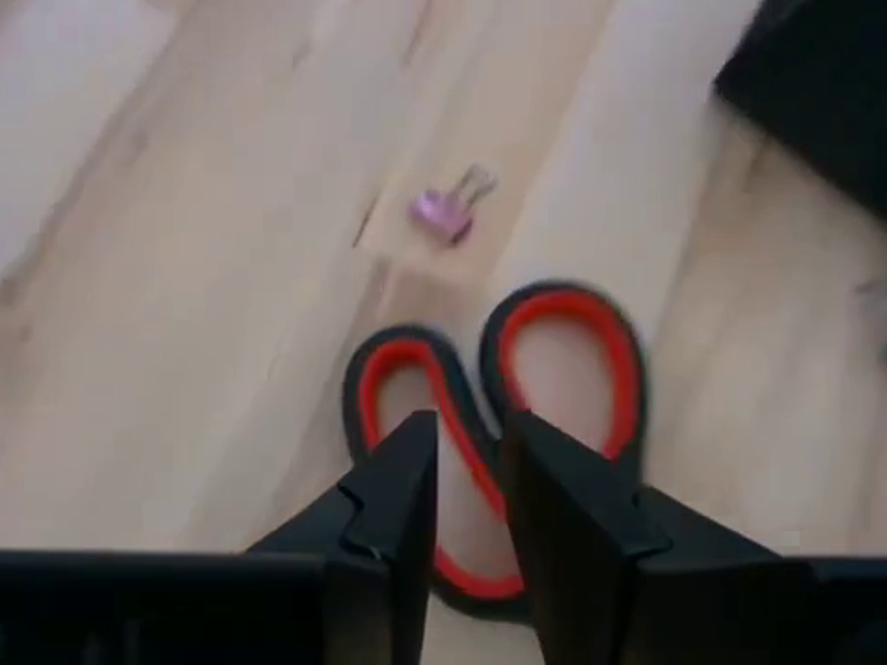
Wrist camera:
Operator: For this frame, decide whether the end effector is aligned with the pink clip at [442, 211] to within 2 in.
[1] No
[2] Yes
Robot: [2] Yes
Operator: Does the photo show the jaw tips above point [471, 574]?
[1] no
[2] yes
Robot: [2] yes
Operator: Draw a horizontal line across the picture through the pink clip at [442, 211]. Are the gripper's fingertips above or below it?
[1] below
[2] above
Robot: [1] below
